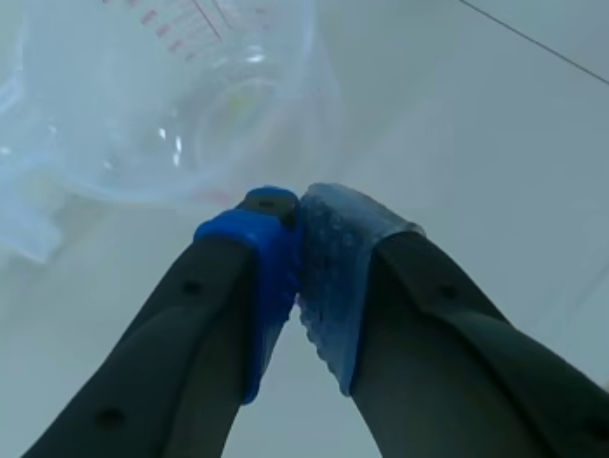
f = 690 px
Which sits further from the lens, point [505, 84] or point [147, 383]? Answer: point [505, 84]
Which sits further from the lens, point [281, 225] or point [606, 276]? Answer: point [606, 276]
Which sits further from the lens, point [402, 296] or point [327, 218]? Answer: point [327, 218]
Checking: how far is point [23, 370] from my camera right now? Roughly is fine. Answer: 263 mm
